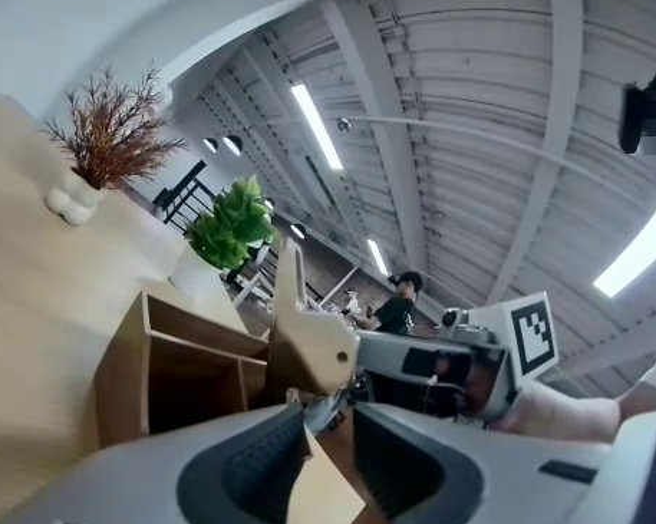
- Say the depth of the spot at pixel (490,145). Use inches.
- Estimated at 62.8 inches.
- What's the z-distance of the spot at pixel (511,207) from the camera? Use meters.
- 1.839 meters or so.
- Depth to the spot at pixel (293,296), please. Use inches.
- 6.4 inches from the camera.
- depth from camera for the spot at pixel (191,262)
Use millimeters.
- It's about 443 millimeters away.
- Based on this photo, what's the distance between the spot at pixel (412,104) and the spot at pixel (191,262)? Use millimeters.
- The distance is about 2426 millimeters.
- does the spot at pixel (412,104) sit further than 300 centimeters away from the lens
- nope
